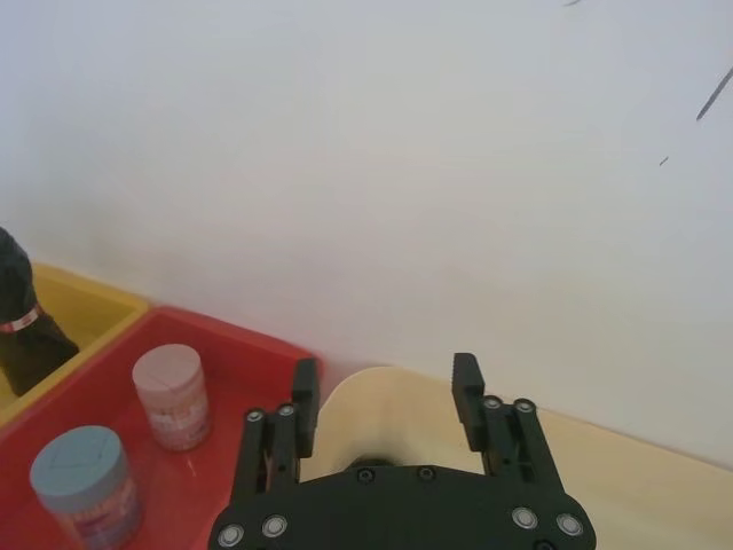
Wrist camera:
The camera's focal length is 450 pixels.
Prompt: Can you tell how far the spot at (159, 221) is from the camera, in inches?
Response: Around 15.3 in.

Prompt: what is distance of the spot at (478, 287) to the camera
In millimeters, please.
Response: 315 mm.

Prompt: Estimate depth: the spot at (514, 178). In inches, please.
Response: Roughly 10.5 in.

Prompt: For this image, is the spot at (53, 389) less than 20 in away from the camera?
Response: yes

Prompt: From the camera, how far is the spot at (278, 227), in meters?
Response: Roughly 0.348 m.

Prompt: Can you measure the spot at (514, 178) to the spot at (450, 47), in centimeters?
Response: My estimate is 8.2 cm.

